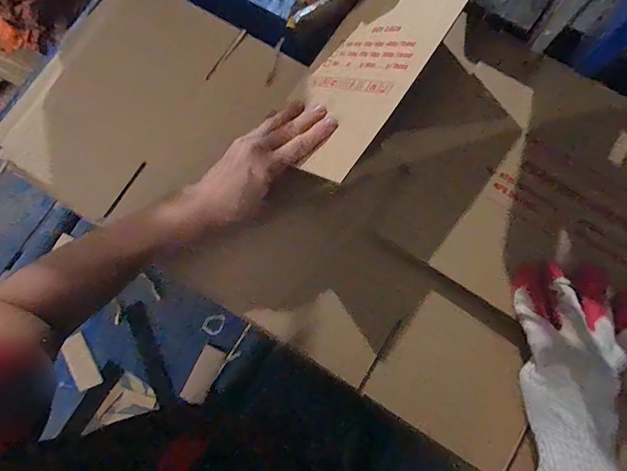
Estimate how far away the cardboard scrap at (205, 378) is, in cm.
55.4
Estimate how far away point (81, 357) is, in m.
0.554
